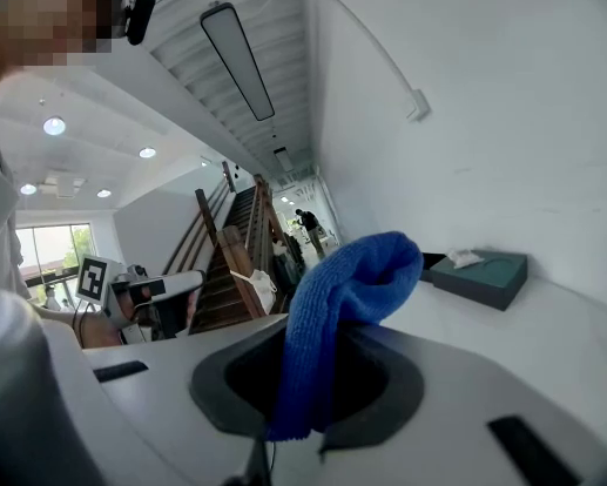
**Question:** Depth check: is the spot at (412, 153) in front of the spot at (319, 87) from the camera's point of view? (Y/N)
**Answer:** Y.

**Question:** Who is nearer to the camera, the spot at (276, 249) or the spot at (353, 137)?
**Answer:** The spot at (353, 137) is nearer.

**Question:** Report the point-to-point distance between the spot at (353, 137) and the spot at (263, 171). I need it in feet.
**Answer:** About 9.9 feet, straight-line.

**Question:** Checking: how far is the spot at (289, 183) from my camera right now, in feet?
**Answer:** Roughly 16.1 feet.

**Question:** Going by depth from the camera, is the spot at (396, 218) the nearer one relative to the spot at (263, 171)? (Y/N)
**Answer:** Y.

